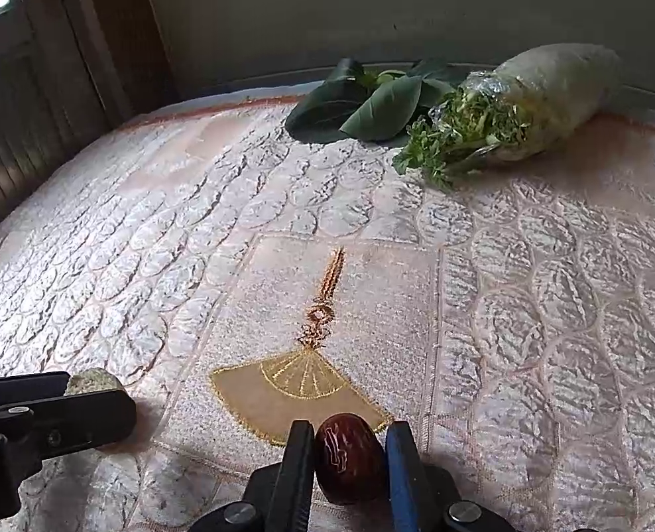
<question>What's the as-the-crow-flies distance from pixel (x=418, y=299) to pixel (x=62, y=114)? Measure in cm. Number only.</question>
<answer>64.3</answer>
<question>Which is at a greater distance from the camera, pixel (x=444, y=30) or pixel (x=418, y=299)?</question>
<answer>pixel (x=444, y=30)</answer>
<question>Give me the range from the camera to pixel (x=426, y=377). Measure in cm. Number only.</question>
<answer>14.3</answer>
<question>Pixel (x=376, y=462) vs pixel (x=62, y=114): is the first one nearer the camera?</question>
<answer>Yep.</answer>
